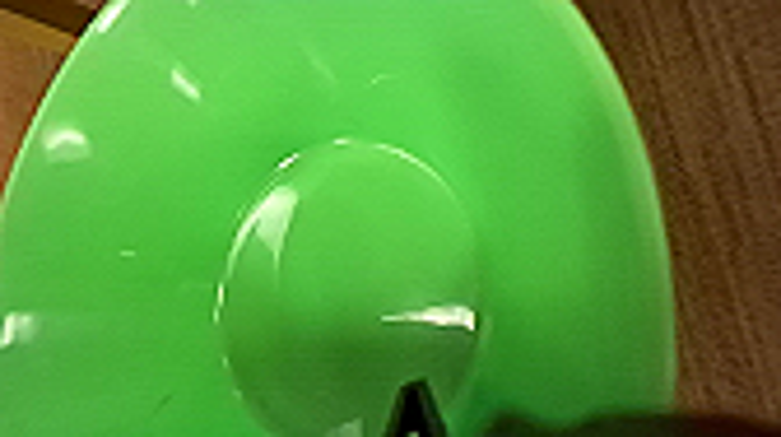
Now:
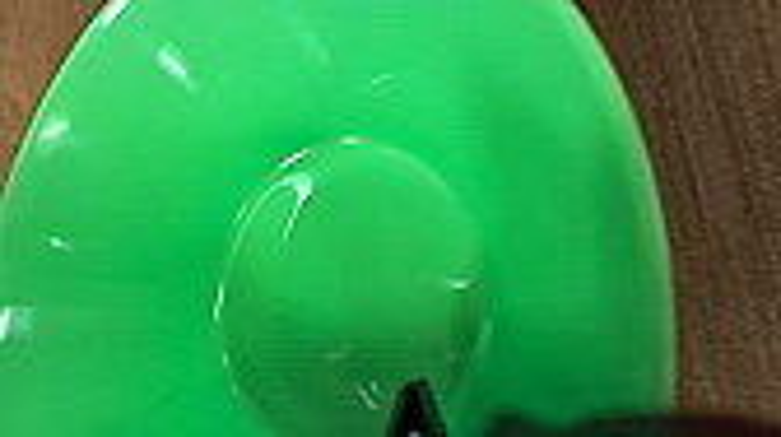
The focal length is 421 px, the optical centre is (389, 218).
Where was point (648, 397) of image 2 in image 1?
on the gripper
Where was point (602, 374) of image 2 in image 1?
on the gripper
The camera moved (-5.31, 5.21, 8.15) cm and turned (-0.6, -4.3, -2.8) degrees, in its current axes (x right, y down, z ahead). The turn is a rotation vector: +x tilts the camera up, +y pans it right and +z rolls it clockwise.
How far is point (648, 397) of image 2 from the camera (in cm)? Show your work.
Same point in image 1: it moves with the camera, so can't triangulate
Depth by eye: about 6.9 cm
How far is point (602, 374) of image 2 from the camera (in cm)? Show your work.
Same point in image 1: it moves with the camera, so can't triangulate
Depth by eye: about 8.0 cm
